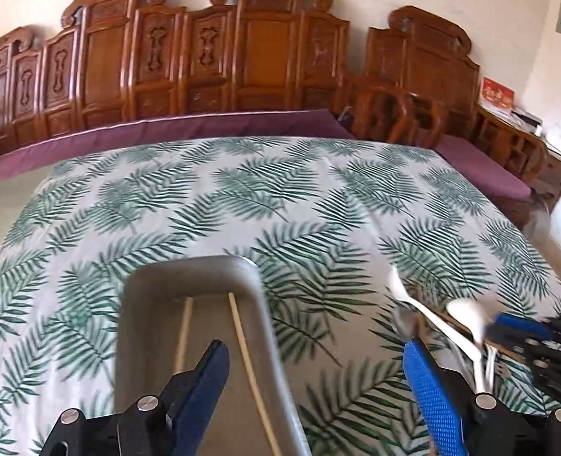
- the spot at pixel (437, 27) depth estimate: 1089 mm
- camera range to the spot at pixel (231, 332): 256 mm
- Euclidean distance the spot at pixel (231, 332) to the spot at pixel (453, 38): 1690 mm
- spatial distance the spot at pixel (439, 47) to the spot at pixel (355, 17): 463 mm
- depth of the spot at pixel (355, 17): 1089 mm
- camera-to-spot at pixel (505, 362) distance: 233 mm
